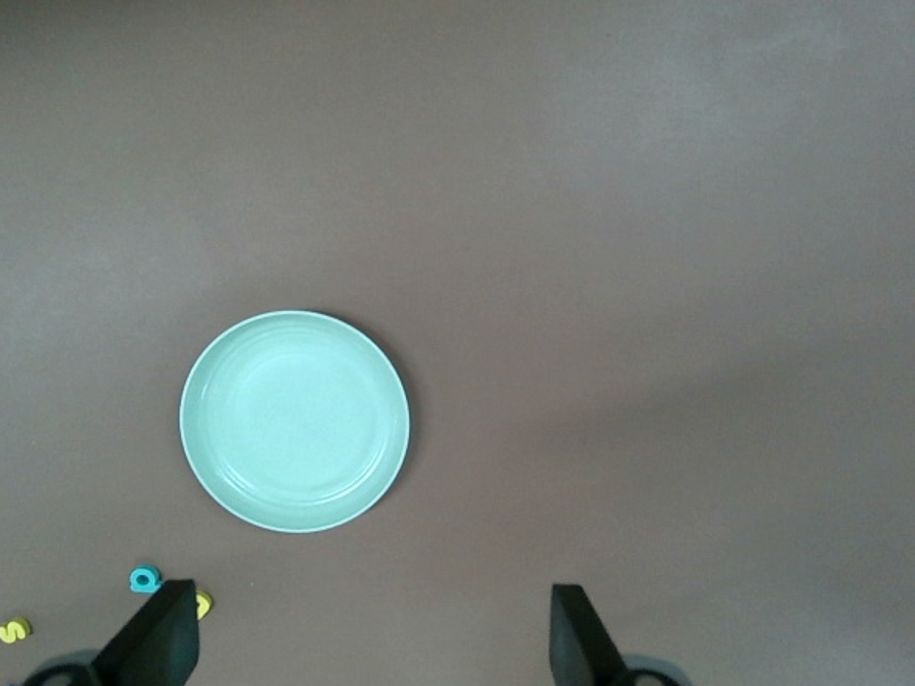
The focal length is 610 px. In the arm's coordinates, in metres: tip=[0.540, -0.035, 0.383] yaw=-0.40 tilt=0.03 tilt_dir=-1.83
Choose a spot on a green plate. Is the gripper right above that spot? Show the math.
Green plate: at (292, 407)
Spot straight below the gripper: (400, 384)
Offset right in the image: about -0.097 m
Offset up in the image: about -0.022 m
Image right, in the arm's axes = (cos(yaw), sin(yaw)) = (cos(-0.40), sin(-0.40)) = (0.921, -0.389)
Image up, in the arm's axes = (-sin(yaw), cos(yaw)) = (0.389, 0.921)
Move = offset right * image right + offset up * image up = -0.097 * (0.921, -0.389) + (-0.022) * (0.389, 0.921) = (-0.098, 0.017) m
New position = tip + move = (0.540, -0.035) + (-0.098, 0.017) = (0.442, -0.018) m
Length of the move = sqrt((-0.098)^2 + 0.017^2) = 0.099 m
Lined up (within 0.02 m)? 0.099 >= 0.02, so no
